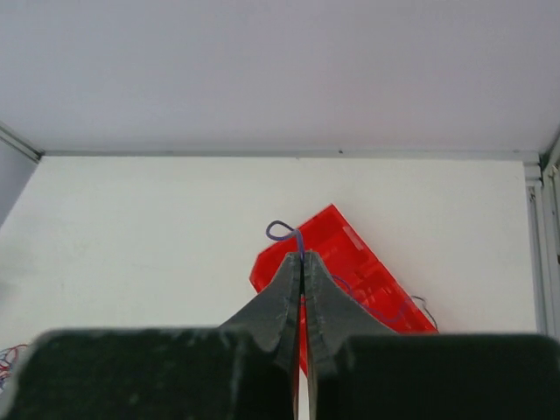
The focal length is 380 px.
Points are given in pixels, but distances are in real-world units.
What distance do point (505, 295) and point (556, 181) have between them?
9.27 inches

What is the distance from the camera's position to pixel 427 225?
606 mm

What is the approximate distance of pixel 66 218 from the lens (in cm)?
87.1

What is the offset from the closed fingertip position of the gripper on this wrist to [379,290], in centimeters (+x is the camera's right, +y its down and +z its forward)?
(14.0, 10.3, 40.5)

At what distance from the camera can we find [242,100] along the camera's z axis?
26.45 inches

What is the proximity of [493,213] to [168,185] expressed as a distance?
63.5 centimetres

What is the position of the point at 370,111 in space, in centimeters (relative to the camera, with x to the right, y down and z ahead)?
(15.3, -16.7, 62.7)

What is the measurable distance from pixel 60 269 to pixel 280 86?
586 millimetres

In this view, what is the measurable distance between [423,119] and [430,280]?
10.48 inches

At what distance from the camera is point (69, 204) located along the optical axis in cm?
89.0

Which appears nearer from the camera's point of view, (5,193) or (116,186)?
(116,186)

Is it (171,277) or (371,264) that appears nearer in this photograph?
(371,264)

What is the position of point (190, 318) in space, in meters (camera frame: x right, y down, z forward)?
(-0.154, 0.186, 0.659)

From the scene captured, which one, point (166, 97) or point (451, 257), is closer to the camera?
point (451, 257)

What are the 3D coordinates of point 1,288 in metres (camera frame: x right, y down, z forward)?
(-0.583, 0.165, 0.823)

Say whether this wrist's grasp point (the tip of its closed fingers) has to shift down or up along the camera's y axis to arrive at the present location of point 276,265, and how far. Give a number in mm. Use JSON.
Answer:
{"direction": "down", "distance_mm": 71}

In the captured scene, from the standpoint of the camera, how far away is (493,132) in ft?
1.985

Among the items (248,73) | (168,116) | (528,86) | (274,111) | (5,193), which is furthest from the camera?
(5,193)

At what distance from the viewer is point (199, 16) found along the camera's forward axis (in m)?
0.537

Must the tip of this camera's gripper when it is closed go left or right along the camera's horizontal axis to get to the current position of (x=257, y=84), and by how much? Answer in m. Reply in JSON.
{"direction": "left", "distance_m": 0.045}

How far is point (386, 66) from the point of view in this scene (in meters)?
0.537

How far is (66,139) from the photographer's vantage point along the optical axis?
937 millimetres

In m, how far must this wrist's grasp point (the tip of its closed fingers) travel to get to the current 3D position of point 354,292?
0.413

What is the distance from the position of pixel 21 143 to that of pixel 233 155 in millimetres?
583

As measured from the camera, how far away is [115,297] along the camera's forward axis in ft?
2.385

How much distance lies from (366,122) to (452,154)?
16.9 centimetres

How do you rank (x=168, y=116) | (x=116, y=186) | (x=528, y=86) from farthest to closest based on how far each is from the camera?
1. (x=116, y=186)
2. (x=168, y=116)
3. (x=528, y=86)
